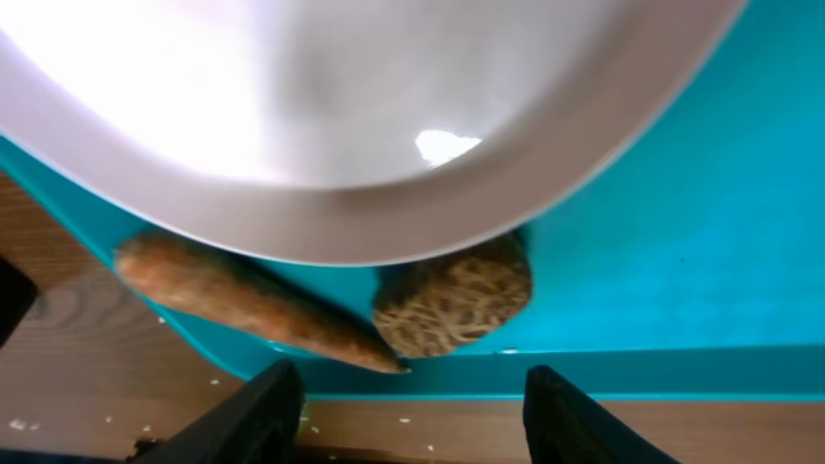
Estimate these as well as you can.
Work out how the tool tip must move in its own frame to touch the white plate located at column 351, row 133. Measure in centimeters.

Left 1.7 cm, up 4.6 cm, forward 4.6 cm.

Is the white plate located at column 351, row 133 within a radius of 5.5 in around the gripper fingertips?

Yes.

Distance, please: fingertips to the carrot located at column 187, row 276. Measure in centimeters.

9.8 cm.

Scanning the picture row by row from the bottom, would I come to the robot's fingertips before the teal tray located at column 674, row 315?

Yes.

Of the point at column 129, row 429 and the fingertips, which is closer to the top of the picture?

The fingertips.

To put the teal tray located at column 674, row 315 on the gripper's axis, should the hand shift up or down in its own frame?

Down.

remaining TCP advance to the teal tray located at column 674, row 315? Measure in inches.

2.2 in.

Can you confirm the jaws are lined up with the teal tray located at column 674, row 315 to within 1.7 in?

No.

